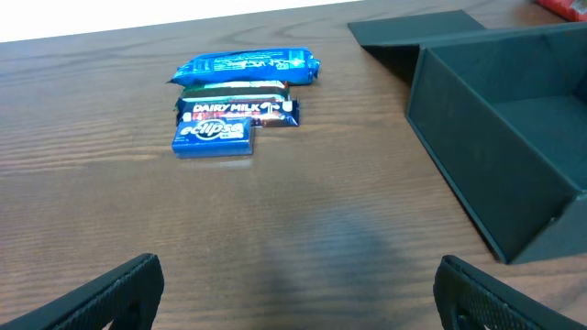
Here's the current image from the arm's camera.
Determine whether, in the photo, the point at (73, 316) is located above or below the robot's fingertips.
Below.

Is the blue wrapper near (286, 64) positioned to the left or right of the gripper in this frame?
Left.

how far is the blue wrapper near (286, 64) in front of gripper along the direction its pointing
0.298 m.

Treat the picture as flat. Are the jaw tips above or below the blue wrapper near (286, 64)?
Below.

